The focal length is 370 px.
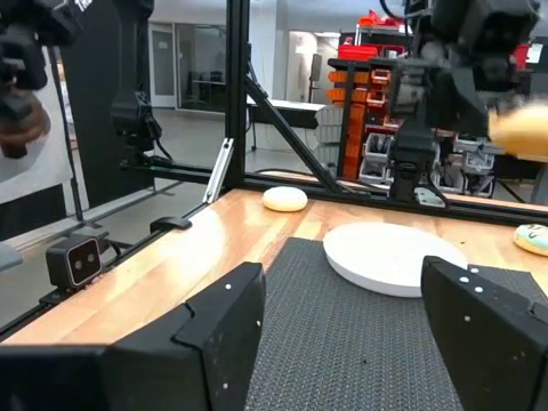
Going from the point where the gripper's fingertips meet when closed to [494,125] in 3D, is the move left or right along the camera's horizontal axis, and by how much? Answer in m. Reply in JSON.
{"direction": "right", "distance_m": 0.141}

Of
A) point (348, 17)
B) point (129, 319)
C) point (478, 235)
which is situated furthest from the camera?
point (348, 17)

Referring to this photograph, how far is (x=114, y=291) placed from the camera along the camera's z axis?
0.430 metres

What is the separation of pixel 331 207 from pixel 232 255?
0.274m

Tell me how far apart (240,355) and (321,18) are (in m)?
4.582

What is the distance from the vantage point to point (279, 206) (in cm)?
69.2

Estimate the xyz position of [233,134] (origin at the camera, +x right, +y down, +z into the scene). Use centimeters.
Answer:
(-8.0, -14.4, 76.8)

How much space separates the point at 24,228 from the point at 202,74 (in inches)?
120.32

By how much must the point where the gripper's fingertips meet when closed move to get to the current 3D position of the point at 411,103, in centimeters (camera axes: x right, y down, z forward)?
(11.2, -11.8, 24.0)

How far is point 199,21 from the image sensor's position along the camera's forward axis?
455.0 centimetres

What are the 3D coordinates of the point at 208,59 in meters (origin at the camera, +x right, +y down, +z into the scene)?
(-0.786, -1.772, 4.634)

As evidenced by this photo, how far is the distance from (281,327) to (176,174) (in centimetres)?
56.6

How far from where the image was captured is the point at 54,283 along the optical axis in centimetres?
41.9

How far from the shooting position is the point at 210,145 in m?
3.492

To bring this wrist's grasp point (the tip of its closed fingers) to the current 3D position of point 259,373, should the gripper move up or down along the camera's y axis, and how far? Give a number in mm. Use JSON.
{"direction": "down", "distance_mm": 124}

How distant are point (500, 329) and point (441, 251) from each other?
0.483 m

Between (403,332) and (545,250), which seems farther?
(545,250)

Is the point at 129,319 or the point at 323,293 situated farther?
the point at 323,293

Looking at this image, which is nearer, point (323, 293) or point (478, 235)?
point (323, 293)

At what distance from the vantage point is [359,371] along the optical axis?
0.320m

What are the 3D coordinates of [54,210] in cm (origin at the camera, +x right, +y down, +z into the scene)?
(-132.2, 3.2, 237.5)

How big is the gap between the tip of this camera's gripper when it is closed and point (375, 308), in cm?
33.1

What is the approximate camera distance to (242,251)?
535 millimetres

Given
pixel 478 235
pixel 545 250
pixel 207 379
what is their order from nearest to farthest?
pixel 207 379 → pixel 545 250 → pixel 478 235

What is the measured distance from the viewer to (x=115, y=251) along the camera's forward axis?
51.0 cm

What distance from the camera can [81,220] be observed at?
2545 mm

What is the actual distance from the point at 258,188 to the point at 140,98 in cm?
29.8
